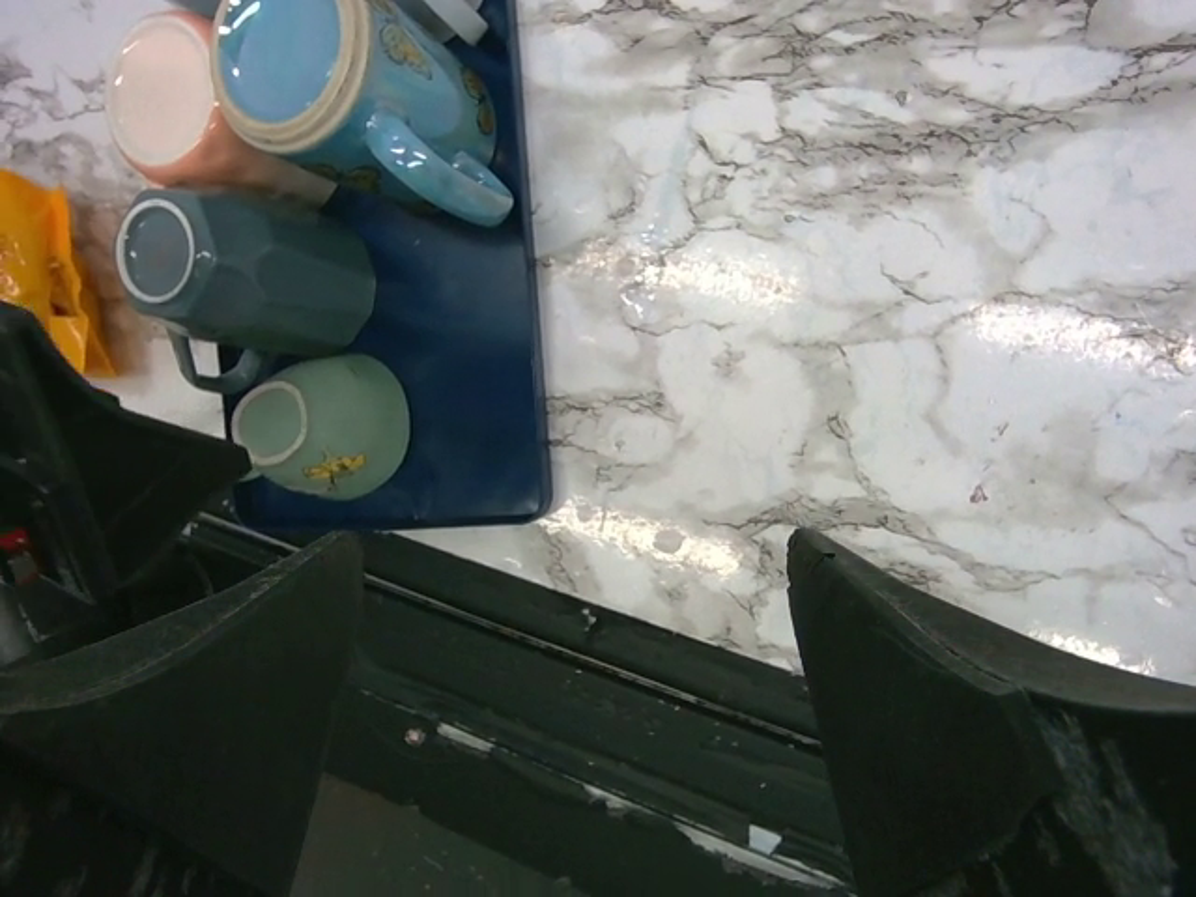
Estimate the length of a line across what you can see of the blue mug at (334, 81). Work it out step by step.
Real span: about 13.1 cm
Endpoints: (213, 44), (494, 130)
Span in pixels = sqrt((494 - 213)^2 + (130 - 44)^2) = 294 px
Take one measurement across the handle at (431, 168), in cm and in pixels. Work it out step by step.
Real span: about 7.5 cm
Endpoints: (366, 131), (508, 212)
Span in pixels = sqrt((508 - 366)^2 + (212 - 131)^2) = 163 px
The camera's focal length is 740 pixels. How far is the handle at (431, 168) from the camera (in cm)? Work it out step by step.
Depth = focal length * real span / span in pixels = 740 * 7.5 / 163 = 34.0 cm
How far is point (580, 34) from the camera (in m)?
0.376
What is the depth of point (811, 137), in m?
0.344
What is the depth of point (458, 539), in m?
0.420
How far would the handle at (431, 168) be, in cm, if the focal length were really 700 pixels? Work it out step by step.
Depth = focal length * real span / span in pixels = 700 * 7.5 / 163 = 32.2 cm
